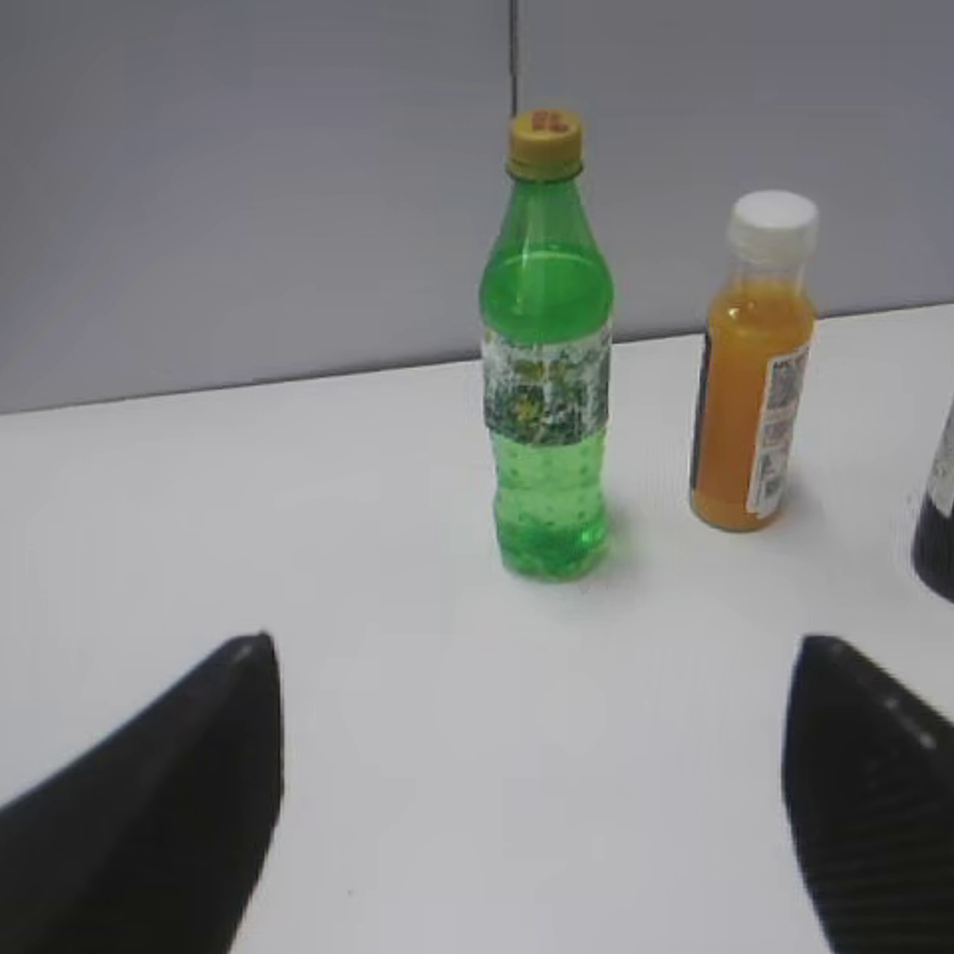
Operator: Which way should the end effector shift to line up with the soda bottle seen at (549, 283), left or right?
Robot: right
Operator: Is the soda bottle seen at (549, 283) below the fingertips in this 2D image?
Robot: no
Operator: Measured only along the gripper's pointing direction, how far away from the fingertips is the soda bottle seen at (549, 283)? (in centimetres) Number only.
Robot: 28.1
